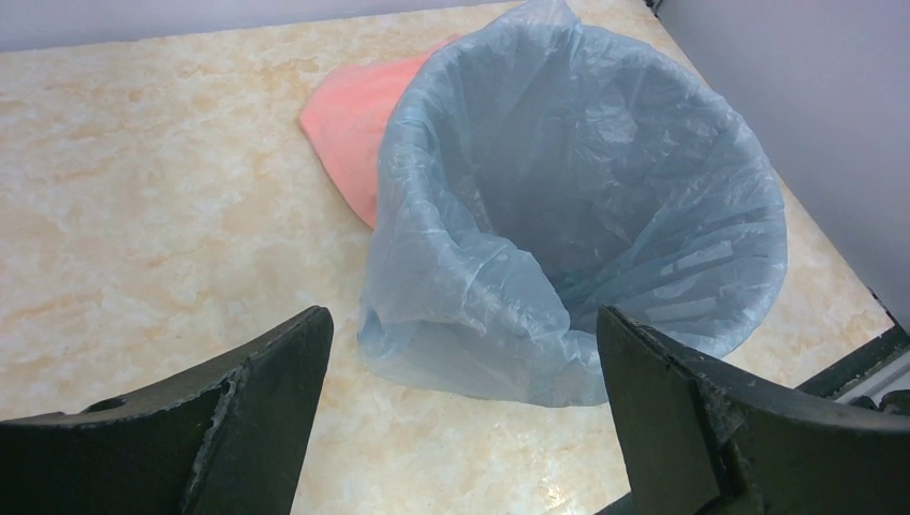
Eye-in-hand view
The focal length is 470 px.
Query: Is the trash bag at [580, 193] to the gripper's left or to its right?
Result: Right.
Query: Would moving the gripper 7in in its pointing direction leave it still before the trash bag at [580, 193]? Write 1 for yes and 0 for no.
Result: 1
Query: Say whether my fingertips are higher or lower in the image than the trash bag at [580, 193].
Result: Lower.
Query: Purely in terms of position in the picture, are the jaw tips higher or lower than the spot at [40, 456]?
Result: Higher.
